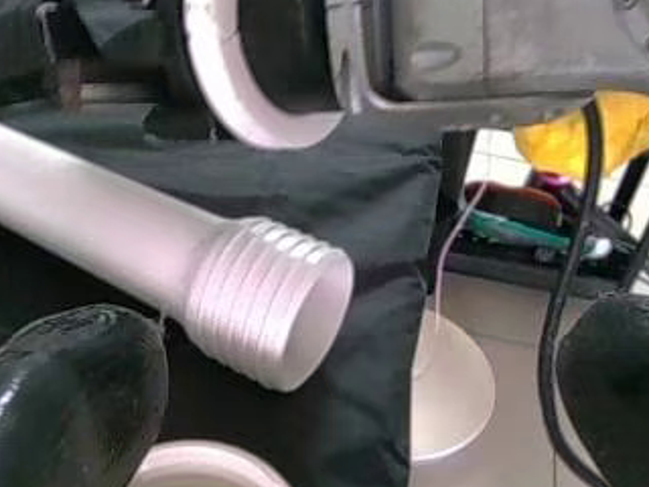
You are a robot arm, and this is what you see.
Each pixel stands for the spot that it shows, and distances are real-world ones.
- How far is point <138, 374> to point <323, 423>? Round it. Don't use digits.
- eighteen centimetres
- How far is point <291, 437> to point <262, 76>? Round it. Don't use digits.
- twelve centimetres
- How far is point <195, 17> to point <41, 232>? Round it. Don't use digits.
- twelve centimetres
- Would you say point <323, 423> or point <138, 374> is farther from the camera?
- point <323, 423>
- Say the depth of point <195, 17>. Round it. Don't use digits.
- twenty centimetres
